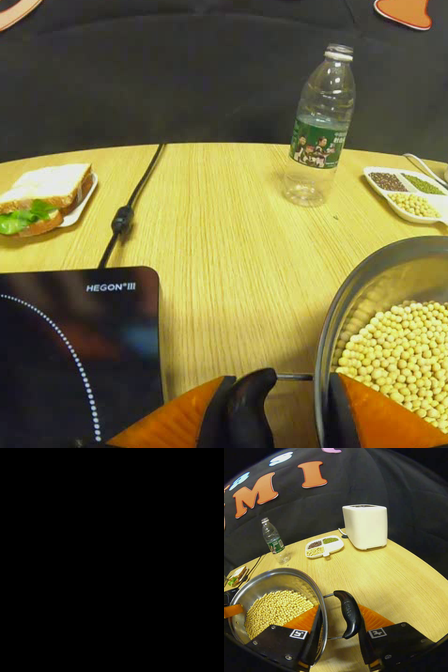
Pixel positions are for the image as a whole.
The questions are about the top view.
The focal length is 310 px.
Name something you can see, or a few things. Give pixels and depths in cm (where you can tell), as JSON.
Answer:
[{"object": "induction cooktop", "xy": [25, 352]}, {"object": "tabletop", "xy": [231, 230], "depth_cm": 32.3}]

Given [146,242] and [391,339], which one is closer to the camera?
[391,339]

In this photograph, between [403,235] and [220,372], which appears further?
[403,235]

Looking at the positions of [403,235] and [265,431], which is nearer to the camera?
[265,431]

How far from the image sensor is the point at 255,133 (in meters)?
0.57

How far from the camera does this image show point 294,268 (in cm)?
27.6

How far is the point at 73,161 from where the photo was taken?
489 millimetres

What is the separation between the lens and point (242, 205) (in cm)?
37.0

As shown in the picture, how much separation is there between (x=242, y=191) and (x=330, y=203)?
0.12 meters

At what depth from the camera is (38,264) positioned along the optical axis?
268mm

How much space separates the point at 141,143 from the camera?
0.59m

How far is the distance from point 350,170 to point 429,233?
199mm

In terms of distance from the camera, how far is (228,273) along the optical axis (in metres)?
0.27

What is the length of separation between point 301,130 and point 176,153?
0.24 m

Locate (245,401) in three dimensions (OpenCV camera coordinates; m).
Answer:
(0.006, 0.084, 0.106)

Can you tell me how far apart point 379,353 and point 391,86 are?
0.58 metres

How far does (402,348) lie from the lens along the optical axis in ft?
0.58

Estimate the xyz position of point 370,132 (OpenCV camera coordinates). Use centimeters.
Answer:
(30.0, -22.9, 55.8)
